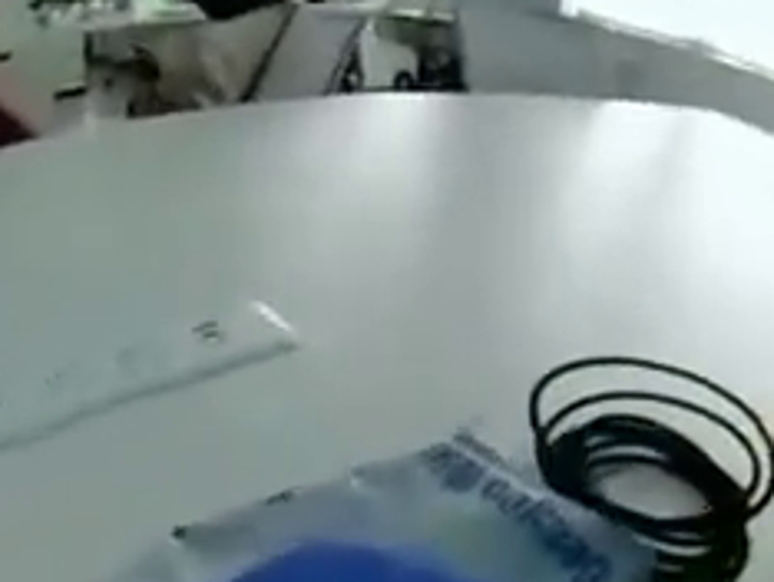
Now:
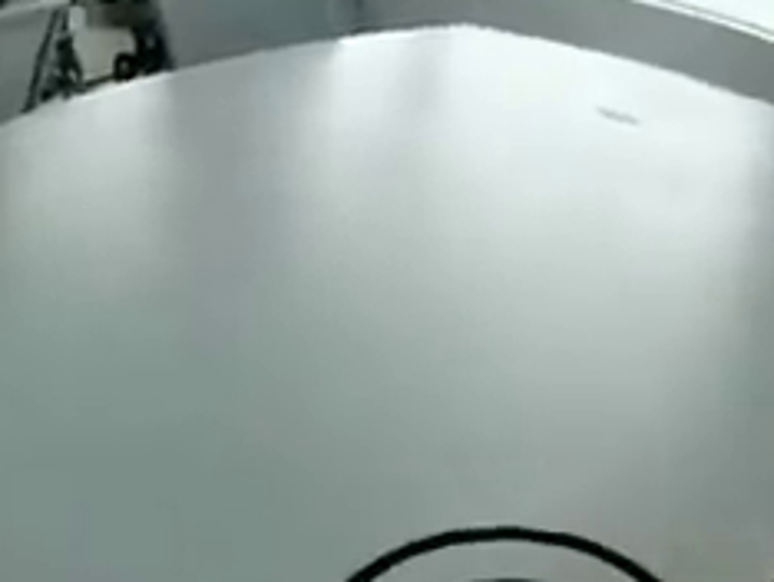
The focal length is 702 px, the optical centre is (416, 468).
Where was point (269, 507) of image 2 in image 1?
[536, 342]
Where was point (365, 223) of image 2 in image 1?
[616, 226]
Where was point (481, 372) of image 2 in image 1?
[677, 317]
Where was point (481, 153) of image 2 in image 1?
[707, 205]
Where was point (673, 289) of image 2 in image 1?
out of view
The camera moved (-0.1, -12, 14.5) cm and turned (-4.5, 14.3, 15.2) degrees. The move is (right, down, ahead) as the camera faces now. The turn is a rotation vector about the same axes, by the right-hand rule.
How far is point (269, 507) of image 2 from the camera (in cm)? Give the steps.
Match in image 1: (536, 342)
Lens distortion: small
Without the rotation = (536, 342) rotated by (4.5, -14.3, -15.2) degrees = (317, 281)
Parallax in y = 281 - 507 = -226 px
Pixels from centre = 281 - 468 = -187 px
Depth = (focal length * move down - pixels from centre * move ahead) / parallax = (702 * (-12) - (-187) * 14.5) / (-226) = (-8424 - (-2711.5)) / (-226) = -5712.5 / (-226) = 25.3 cm
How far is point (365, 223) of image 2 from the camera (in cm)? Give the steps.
Match in image 1: (616, 226)
Lens distortion: too large to triangulate
Depth by eye ~ 41.1 cm
